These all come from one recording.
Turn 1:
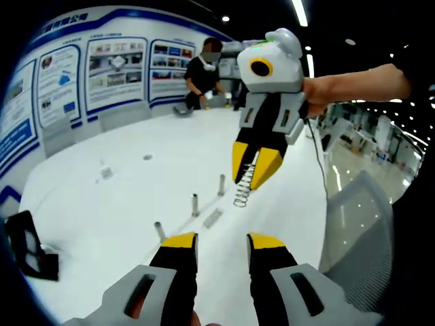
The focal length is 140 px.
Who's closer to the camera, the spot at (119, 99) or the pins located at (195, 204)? the pins located at (195, 204)
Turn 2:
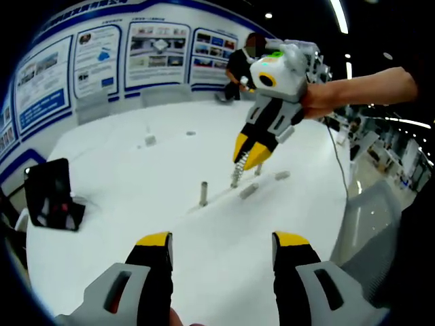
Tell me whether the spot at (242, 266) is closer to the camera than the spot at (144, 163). yes
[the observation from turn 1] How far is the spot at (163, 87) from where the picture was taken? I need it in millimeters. 2031 millimeters
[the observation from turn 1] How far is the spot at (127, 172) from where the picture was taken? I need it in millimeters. 394 millimeters
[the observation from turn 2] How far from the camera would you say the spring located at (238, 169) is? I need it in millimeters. 227 millimeters
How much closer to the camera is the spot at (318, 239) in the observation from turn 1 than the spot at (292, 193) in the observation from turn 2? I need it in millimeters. 103 millimeters
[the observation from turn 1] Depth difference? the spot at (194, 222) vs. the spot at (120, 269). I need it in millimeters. 123 millimeters
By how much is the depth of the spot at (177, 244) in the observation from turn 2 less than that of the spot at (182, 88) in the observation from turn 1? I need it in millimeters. 2130 millimeters
